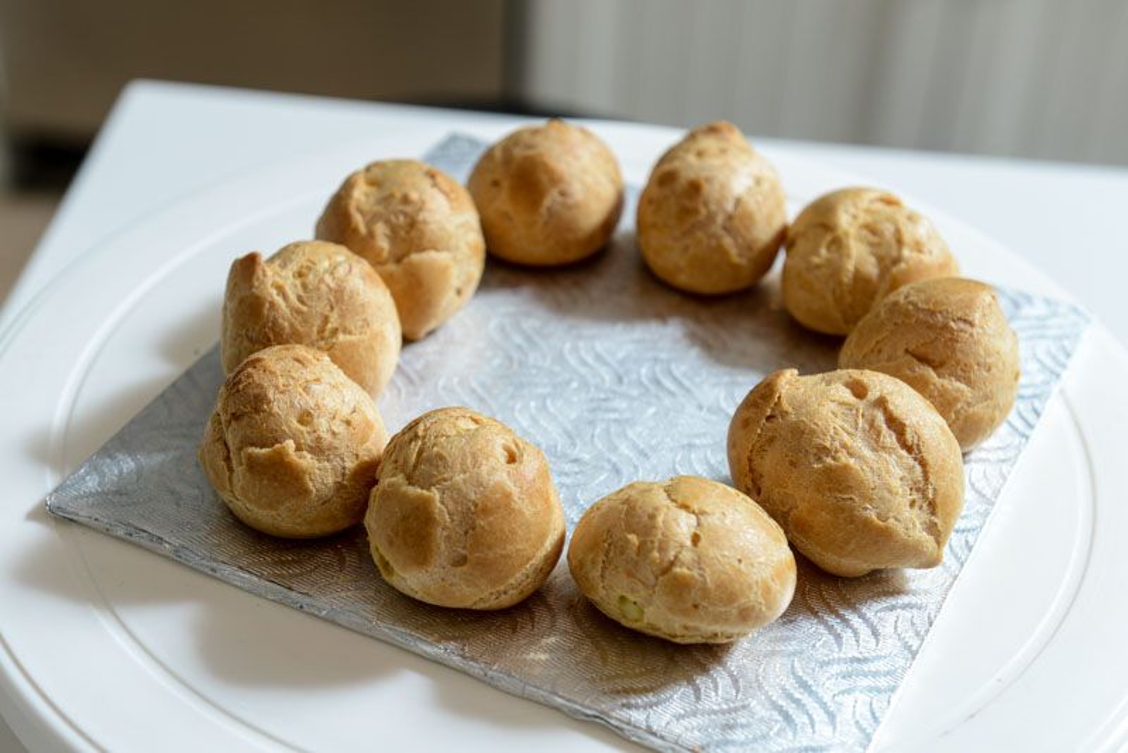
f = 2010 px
In camera coordinates, the golden brown pastry at <684, 560> has a depth of 436 millimeters.
Comparing how far the point at <440, 210> and the baked crust at <849, 468> are from the camera, the nearer is the baked crust at <849, 468>.
The distance between the lens and the point at <783, 241> is 576 millimeters.
